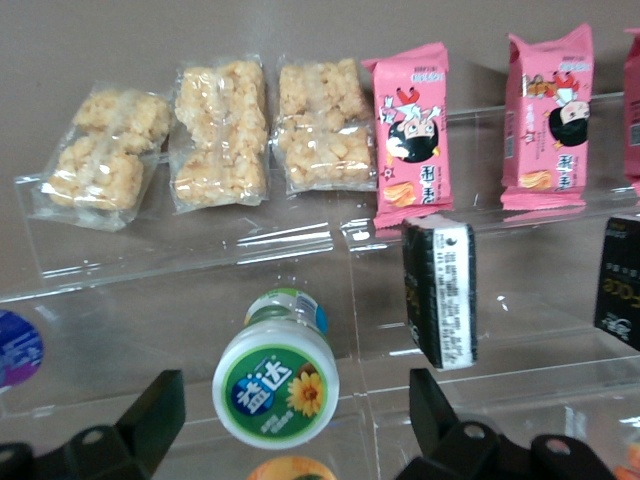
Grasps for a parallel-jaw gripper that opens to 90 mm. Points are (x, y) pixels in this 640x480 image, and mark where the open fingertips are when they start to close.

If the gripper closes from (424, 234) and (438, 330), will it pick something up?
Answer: No

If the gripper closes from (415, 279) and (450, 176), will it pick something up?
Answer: No

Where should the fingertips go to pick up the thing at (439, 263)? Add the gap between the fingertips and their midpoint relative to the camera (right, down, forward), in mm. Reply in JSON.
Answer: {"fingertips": [[382, 284], [480, 282]], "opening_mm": 57, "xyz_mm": [61, 24, 220]}

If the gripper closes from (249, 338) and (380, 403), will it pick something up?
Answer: No

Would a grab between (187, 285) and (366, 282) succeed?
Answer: No

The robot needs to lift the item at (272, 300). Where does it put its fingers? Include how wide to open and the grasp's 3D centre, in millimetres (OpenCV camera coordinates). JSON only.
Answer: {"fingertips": [[204, 349], [355, 375]], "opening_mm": 78, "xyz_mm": [-22, 62, 195]}

